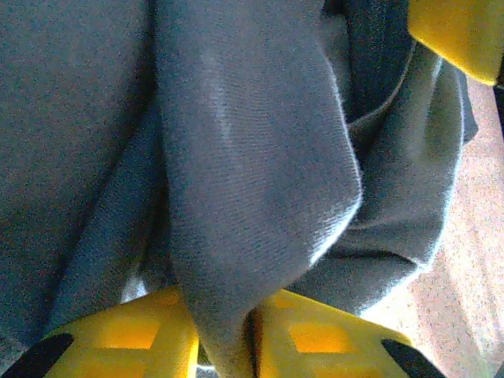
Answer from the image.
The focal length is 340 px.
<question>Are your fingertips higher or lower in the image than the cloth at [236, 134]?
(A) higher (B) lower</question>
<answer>(B)</answer>
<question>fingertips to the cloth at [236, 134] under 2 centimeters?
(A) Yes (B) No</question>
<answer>(B)</answer>
